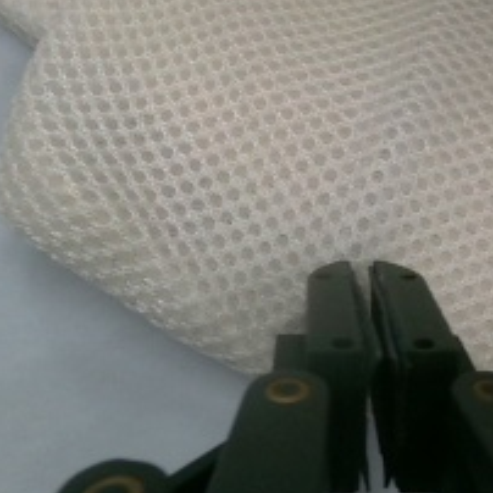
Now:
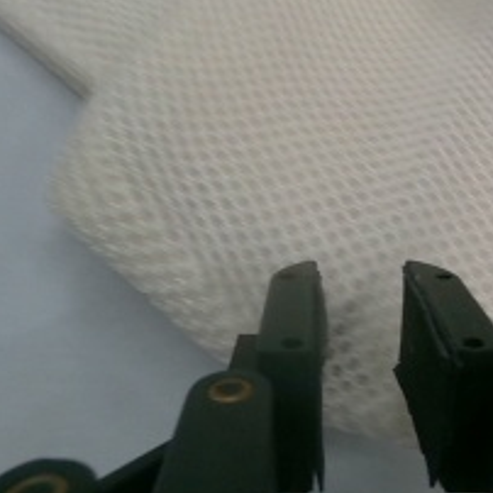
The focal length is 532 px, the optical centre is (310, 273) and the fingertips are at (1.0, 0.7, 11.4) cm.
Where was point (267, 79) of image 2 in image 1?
[218, 28]
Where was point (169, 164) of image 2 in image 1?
[120, 152]
